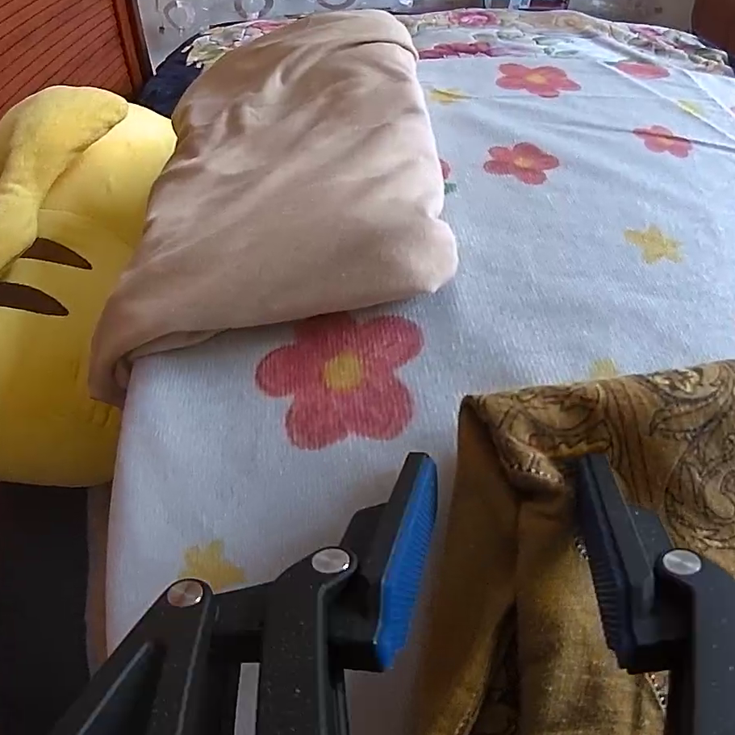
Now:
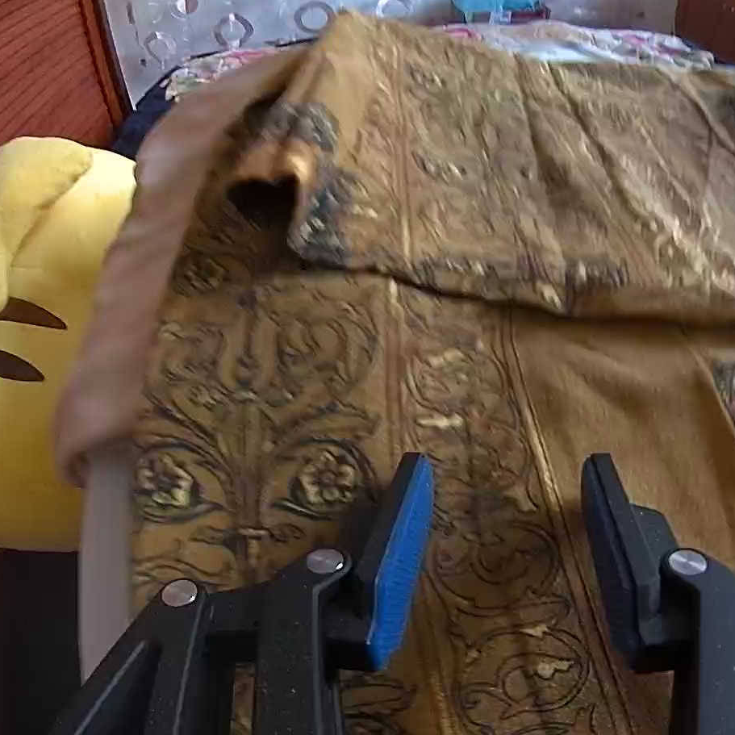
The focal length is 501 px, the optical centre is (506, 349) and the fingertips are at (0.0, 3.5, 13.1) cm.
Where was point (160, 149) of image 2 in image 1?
[207, 96]
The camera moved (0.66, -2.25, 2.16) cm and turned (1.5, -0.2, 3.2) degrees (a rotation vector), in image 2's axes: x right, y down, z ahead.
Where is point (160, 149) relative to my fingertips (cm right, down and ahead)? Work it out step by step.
Match in image 1: (207, 96)
Lens distortion: too large to triangulate
Estimated depth ≈ 21.3 cm
Right of the camera ≈ -19.3 cm
Down from the camera ≈ -11.2 cm
From the fingertips = (right, down, depth) - fingertips = (-19.3, -11.2, 21.3) - (0.0, 3.5, 13.1) = (-19.3, -14.7, 8.2) cm
Would closing now pinch that exact spot? no
